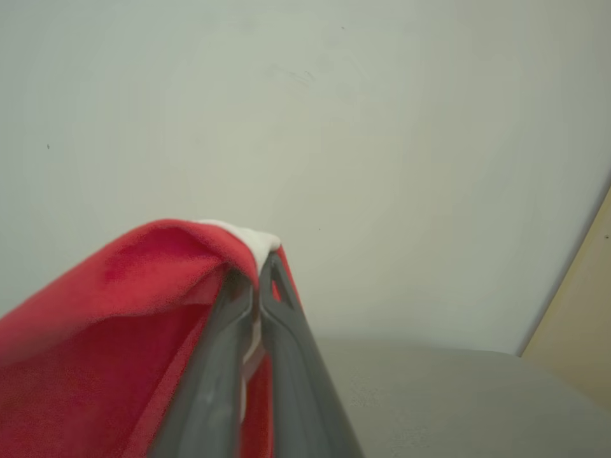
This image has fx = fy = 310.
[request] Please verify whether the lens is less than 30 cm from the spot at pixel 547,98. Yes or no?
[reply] no
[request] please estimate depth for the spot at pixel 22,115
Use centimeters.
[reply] I'd say 47.2 cm.
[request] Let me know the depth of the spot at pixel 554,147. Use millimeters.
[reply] 858 mm or so.
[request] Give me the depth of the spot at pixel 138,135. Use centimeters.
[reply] The camera is 54.3 cm from the spot at pixel 138,135.
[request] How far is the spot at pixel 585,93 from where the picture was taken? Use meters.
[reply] Maybe 0.834 m.
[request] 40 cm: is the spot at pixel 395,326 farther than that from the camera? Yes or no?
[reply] yes
